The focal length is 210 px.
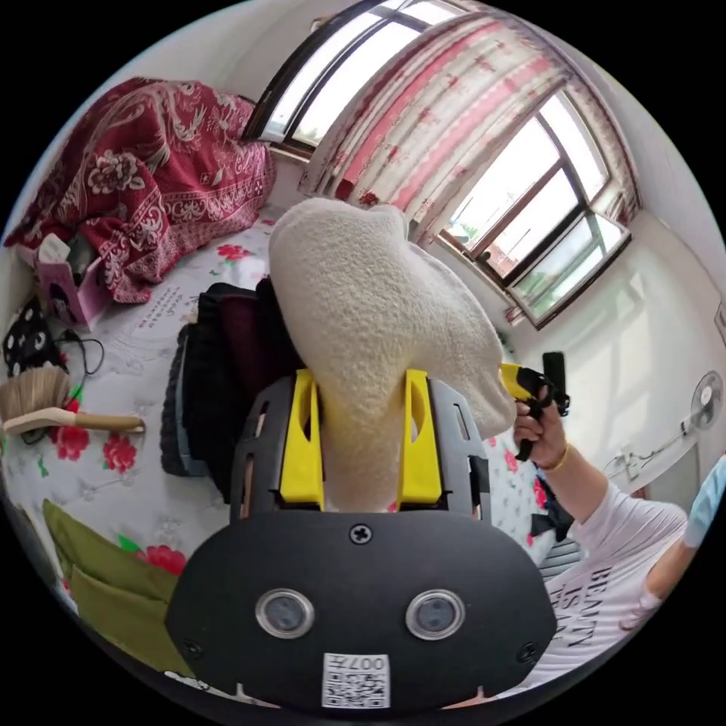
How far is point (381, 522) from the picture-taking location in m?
0.05

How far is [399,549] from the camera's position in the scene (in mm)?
43

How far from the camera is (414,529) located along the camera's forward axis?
0.05m

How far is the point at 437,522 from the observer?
0.05 meters

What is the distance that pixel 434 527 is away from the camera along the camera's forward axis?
47 millimetres

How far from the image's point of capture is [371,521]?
0.163 ft
